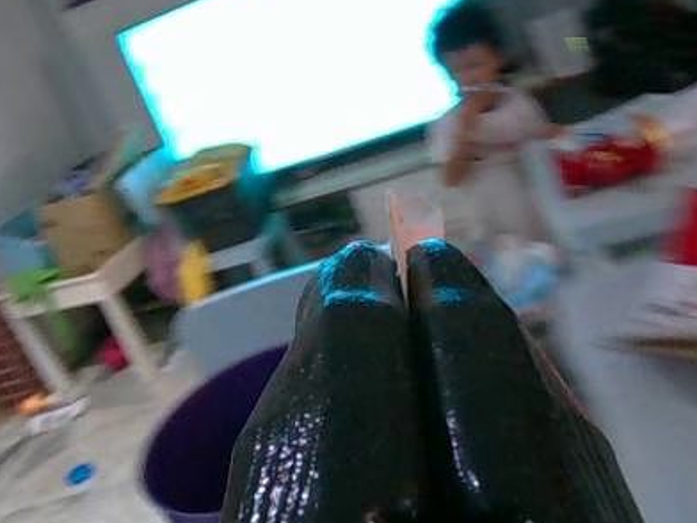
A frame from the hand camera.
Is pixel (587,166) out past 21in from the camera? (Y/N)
Y
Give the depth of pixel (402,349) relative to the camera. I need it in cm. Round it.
7cm
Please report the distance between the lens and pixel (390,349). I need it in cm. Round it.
7cm
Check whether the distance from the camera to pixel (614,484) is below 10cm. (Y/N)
Y
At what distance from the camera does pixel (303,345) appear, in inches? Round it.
3in
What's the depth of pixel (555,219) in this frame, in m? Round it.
1.15m
